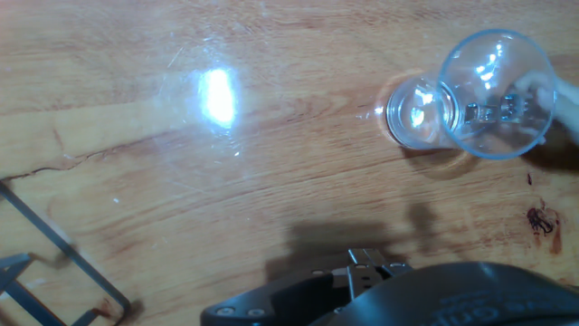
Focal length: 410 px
For this image, is the spot at pixel <71, 110> less than 20 cm away from the camera? Answer: no
Can you measure the spot at pixel <71, 110> to the spot at pixel <141, 81>? Answer: About 6.9 cm, straight-line.
Tell me the distance between the camera and the spot at pixel <391, 144>. Answer: Around 41.6 cm.
Please report the distance between the lens and the spot at pixel <9, 263>. Answer: Somewhere near 37.6 cm.
